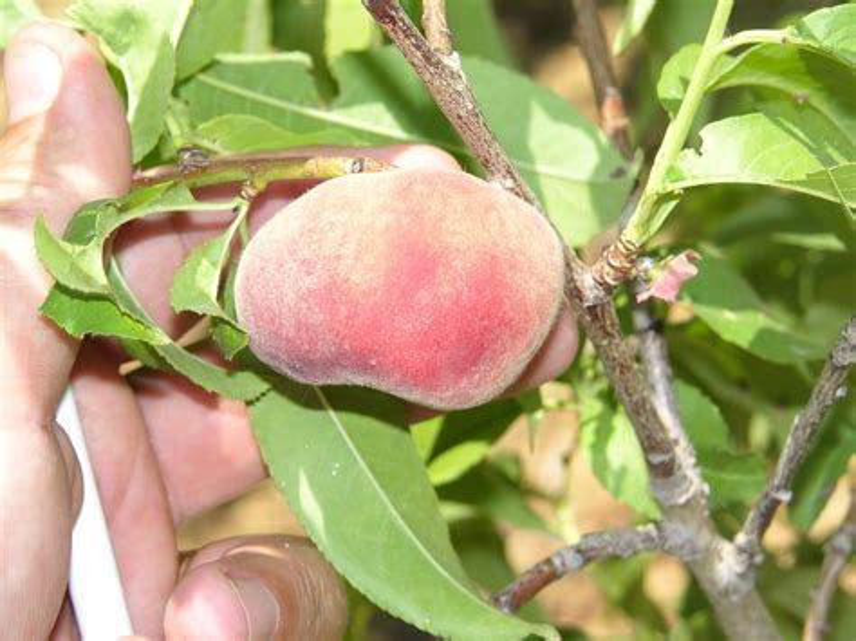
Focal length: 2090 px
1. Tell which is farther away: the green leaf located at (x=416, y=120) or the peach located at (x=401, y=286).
The green leaf.
